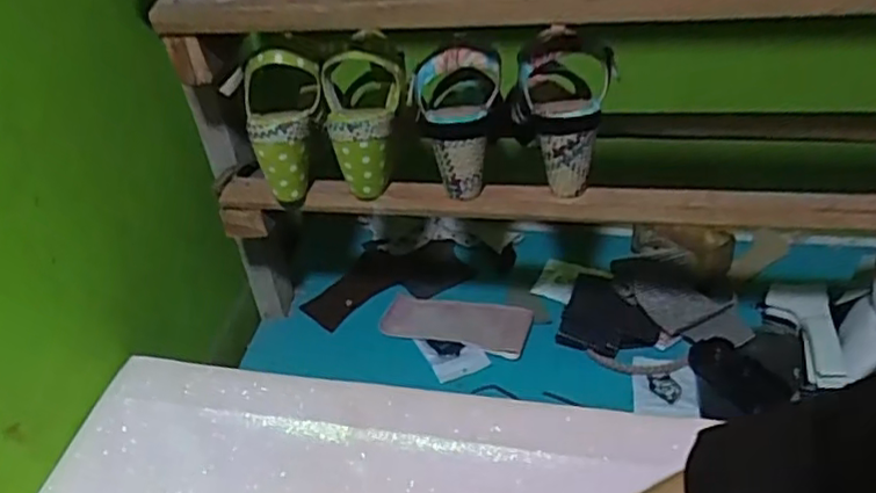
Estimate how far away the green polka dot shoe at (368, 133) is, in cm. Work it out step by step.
Edge pixels: (384, 51), (362, 199)
Physical span across the view ≈ 14.7 cm
Apparent span = √((384 - 362)² + (199 - 51)²) = 150 px
Focal length ≈ 730 px
Depth = focal length · physical span / apparent span = 730 · 14.7 / 150 = 71.5 cm
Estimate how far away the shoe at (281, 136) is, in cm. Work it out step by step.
Edge pixels: (281, 47), (281, 204)
Physical span across the view ≈ 15.6 cm
Apparent span = 204 - 47 = 157 px
Depth = focal length · physical span / apparent span = 730 · 15.6 / 157 = 72.5 cm
